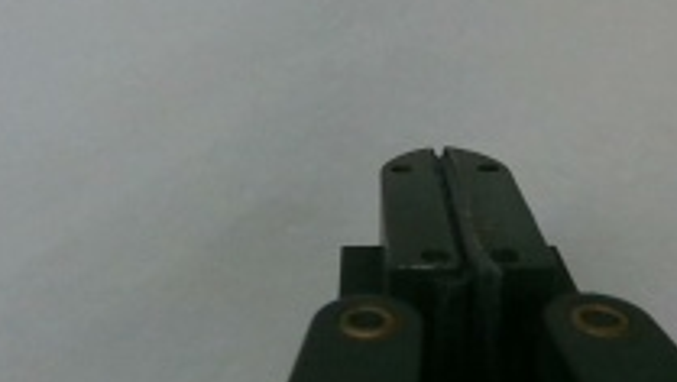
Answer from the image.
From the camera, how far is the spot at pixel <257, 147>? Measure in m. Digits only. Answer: 0.151
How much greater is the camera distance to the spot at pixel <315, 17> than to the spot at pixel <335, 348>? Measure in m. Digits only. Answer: 0.090
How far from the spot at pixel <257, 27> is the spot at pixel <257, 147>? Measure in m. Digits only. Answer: 0.030
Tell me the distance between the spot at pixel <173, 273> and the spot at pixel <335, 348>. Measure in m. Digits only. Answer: 0.083
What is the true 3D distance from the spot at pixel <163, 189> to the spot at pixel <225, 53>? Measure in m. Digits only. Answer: 0.034
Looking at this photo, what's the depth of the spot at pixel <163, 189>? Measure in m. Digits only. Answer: 0.152
